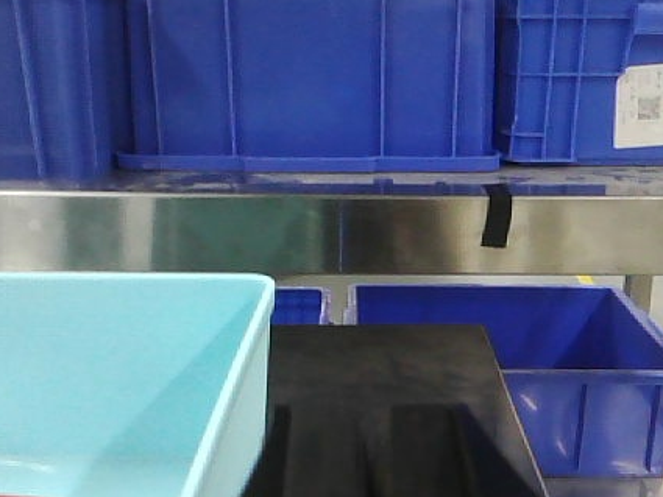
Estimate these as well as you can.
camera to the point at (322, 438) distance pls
4.2 inches.
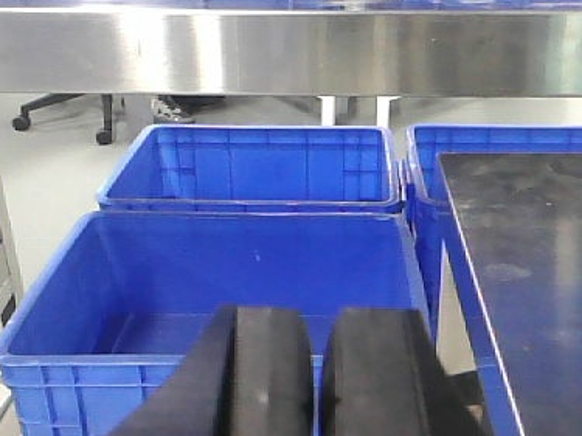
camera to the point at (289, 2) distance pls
21.1 inches.
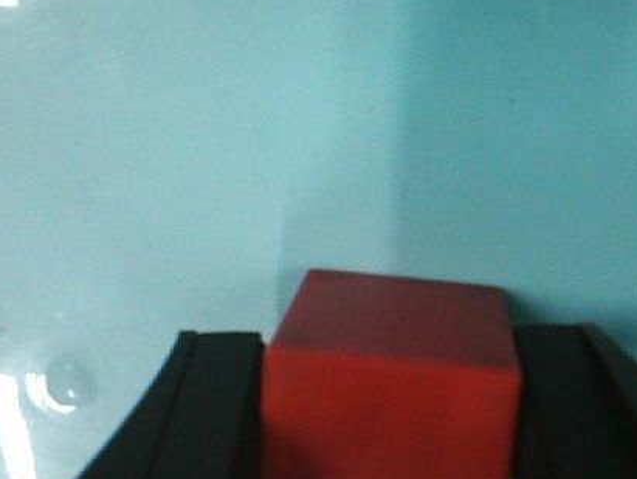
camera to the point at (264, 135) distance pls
5.2 inches.
